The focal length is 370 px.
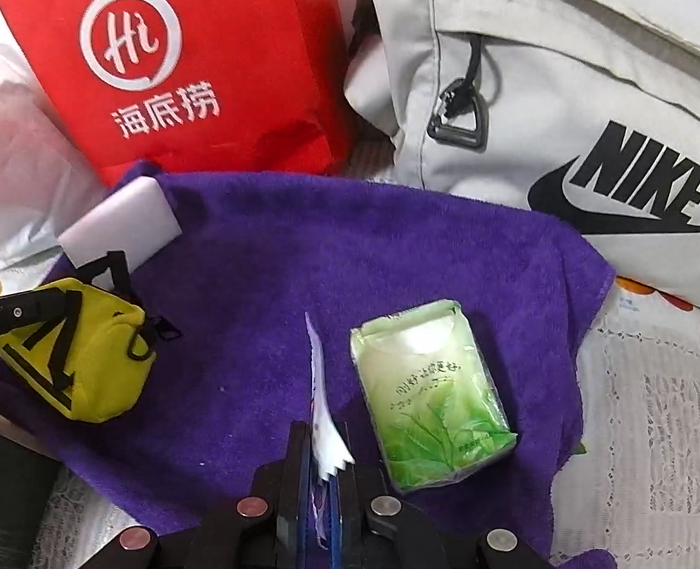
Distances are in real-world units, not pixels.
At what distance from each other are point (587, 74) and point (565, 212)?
7.9cm

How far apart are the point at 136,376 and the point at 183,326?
0.048 m

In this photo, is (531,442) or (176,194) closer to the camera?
(531,442)

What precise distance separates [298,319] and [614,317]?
0.625 ft

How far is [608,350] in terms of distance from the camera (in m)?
0.173

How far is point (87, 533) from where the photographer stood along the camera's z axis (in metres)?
0.132

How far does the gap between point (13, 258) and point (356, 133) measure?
0.360 meters

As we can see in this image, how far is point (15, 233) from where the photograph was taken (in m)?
0.254

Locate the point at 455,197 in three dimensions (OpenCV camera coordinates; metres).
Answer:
(0.061, -0.051, 0.207)

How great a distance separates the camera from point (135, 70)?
199 millimetres

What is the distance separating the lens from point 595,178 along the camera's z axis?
162 millimetres

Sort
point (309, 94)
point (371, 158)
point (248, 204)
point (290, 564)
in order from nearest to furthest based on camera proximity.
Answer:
1. point (290, 564)
2. point (309, 94)
3. point (248, 204)
4. point (371, 158)

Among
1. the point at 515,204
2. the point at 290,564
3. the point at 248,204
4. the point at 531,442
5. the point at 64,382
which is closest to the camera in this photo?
the point at 290,564

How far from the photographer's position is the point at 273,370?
0.183 m

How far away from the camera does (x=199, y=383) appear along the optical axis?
18.3 centimetres

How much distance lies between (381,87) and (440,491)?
22.7 centimetres

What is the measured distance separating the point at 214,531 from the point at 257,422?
10.9cm

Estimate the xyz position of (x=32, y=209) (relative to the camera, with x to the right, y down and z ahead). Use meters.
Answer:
(-0.294, -0.085, 0.254)

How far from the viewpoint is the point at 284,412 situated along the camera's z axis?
0.551 feet

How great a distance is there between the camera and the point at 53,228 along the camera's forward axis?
10.88 inches

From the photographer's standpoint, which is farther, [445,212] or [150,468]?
[445,212]

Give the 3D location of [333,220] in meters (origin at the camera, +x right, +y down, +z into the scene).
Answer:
(-0.010, -0.041, 0.236)
